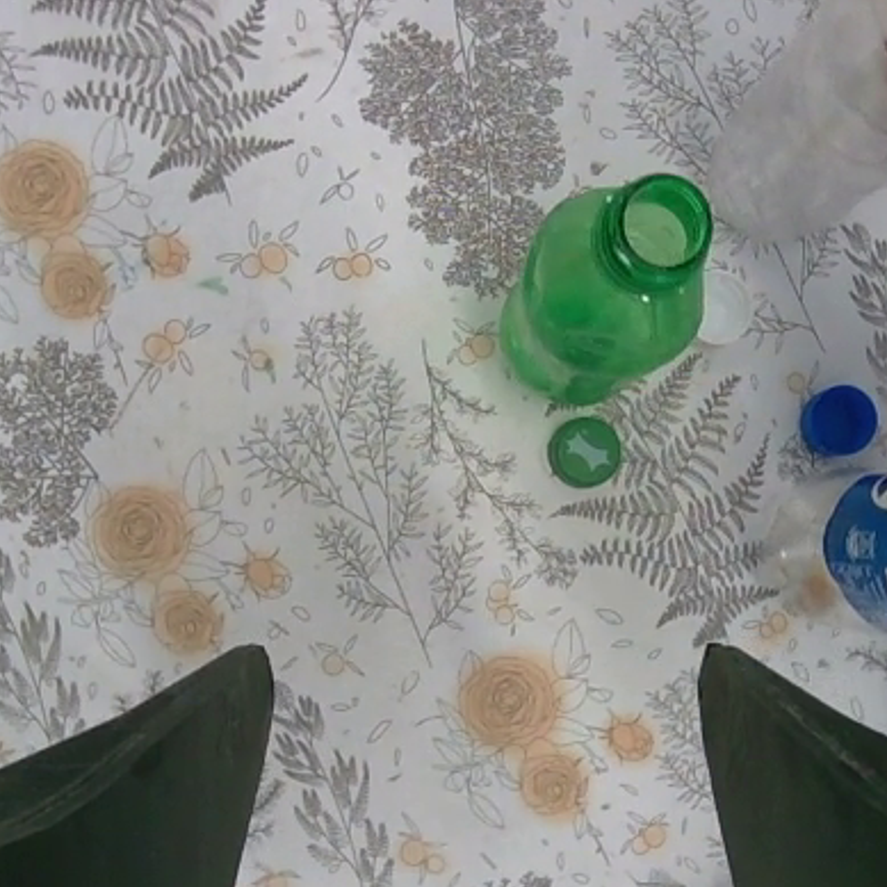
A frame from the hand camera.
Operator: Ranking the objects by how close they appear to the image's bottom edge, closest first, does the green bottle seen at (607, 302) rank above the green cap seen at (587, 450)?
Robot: no
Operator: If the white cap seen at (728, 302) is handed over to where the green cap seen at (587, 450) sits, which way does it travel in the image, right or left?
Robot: left
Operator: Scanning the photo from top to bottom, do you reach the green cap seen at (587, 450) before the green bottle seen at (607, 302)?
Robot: no
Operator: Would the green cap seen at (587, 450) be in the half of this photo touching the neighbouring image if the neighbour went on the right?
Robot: yes
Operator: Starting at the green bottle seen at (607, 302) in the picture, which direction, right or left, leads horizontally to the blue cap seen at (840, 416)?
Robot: right
